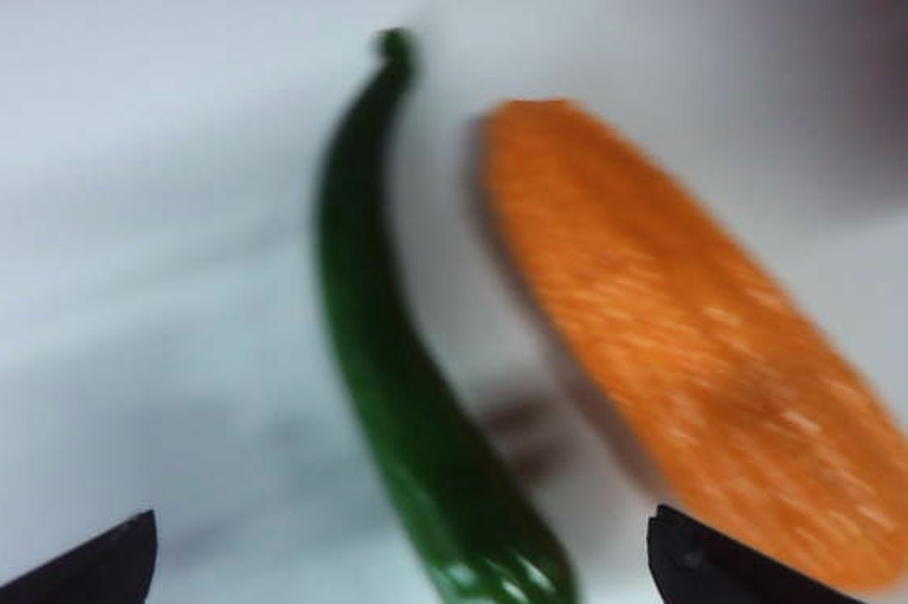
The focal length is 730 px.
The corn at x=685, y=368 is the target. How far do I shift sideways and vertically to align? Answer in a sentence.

Centering the claw on the corn at x=685, y=368 means moving it 60 millimeters right and 20 millimeters up.

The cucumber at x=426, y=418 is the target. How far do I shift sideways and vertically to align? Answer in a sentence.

Centering the claw on the cucumber at x=426, y=418 means moving it 5 millimeters right and 9 millimeters up.

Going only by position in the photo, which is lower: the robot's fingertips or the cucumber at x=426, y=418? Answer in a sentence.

In the photo, the robot's fingertips appear lower than the cucumber at x=426, y=418.

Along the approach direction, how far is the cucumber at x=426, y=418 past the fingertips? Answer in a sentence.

The approach depth from the fingertips to the cucumber at x=426, y=418 is about 34 millimeters.

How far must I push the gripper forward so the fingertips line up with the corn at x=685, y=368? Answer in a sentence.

The remaining forward travel before the fingers are even with the corn at x=685, y=368 is 34 millimeters.

